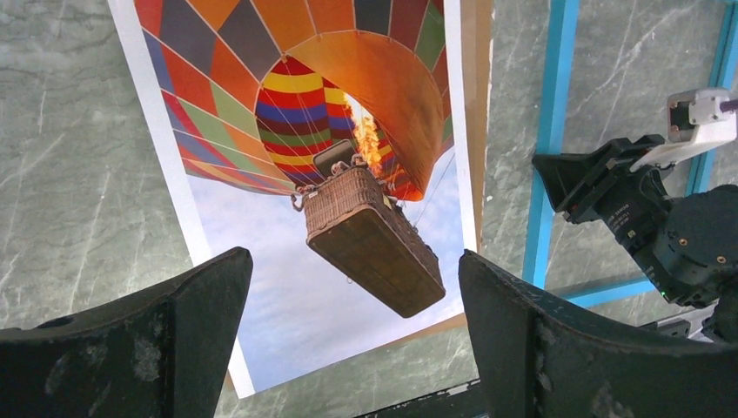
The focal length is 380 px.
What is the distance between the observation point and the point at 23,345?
0.172ft

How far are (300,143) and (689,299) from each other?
1.188 feet

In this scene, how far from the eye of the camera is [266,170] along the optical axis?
34.2 cm

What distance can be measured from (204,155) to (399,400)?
371 millimetres

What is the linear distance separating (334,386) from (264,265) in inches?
6.91

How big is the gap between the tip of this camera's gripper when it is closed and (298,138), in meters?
0.22

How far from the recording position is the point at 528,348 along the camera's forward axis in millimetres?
84

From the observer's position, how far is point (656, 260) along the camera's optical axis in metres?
0.32

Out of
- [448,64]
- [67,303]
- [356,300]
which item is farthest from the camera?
[356,300]

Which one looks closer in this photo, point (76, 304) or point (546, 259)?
point (76, 304)

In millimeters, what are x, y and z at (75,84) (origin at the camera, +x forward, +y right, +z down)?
(280, -221, -96)

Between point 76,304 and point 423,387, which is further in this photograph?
point 423,387

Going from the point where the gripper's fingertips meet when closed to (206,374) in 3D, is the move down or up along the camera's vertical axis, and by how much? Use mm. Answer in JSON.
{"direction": "down", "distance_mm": 30}

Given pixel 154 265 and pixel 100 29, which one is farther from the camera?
pixel 154 265

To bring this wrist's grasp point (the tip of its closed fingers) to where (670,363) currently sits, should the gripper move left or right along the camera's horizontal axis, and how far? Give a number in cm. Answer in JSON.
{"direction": "right", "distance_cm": 4.3}

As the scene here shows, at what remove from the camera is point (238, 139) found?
327 mm

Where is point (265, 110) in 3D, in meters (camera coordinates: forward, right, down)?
(0.329, -0.090, -0.089)

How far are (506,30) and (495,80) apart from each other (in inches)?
2.06

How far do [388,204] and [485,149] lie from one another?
132 mm

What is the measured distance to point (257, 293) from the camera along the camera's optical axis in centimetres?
36.8

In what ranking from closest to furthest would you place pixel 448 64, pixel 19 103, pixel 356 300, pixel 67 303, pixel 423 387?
1. pixel 19 103
2. pixel 67 303
3. pixel 448 64
4. pixel 356 300
5. pixel 423 387

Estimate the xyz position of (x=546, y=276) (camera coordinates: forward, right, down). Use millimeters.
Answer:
(518, 247, 90)

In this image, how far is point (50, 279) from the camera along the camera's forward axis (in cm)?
30.4

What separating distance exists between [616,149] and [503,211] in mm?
149

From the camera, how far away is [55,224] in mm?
296

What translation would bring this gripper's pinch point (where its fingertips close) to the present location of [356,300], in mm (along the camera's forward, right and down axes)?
(262, -7, 79)

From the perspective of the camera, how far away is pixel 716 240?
0.26m
